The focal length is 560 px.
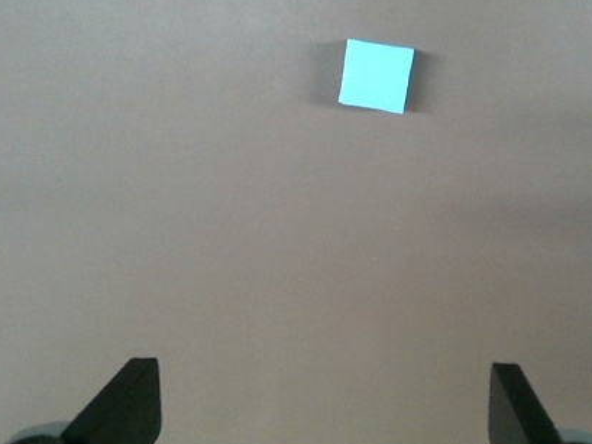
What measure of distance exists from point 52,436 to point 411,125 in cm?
48.8

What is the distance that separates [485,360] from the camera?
0.617m

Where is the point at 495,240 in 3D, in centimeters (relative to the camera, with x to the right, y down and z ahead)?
(21.1, 2.0, 57.6)

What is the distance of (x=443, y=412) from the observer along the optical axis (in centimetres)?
64.4

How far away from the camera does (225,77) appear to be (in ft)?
1.881

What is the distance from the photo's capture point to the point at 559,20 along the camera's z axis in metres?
0.503

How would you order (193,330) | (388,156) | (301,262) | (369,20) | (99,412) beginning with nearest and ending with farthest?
1. (99,412)
2. (369,20)
3. (388,156)
4. (301,262)
5. (193,330)

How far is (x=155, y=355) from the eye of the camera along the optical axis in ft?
2.237

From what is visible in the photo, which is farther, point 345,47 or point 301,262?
point 301,262

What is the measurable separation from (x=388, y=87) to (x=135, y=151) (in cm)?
28.3

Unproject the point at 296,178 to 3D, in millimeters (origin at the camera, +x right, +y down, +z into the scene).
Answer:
(1, -46, 592)

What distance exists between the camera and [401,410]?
652 millimetres

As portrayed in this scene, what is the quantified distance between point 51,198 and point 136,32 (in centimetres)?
20.8

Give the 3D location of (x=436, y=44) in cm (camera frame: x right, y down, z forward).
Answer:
(13.8, -17.5, 52.9)

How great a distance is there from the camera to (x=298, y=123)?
1.886 feet

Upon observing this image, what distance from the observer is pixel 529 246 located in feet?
1.876

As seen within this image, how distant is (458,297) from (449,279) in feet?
0.074

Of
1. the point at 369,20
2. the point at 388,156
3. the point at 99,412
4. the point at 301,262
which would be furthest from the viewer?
the point at 301,262

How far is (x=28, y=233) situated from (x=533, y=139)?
0.557m

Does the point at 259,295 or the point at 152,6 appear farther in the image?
the point at 259,295

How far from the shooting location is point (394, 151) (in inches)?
22.32

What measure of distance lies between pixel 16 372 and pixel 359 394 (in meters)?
0.408

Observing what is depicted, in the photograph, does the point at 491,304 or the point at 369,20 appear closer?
the point at 369,20
